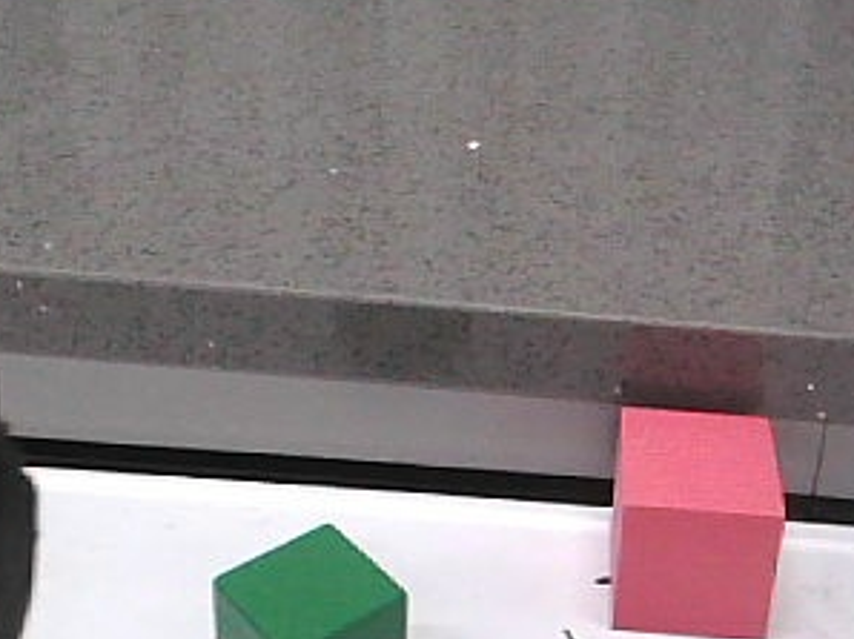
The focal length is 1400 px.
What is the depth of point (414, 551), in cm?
56.6
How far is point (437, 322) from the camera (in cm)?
56.2
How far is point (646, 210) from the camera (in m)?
0.64
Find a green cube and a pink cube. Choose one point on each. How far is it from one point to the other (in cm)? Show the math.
Green cube: at (308, 617), depth ≈ 46.3 cm
Pink cube: at (697, 525), depth ≈ 51.0 cm
Offset across the image ≈ 13.4 cm
Depth offset = 51.0 − 46.3 = 4.7 cm
Straight-line distance = √(offset across the image² + depth offset²) = √(13.4² + 4.7²) = 14.2 cm
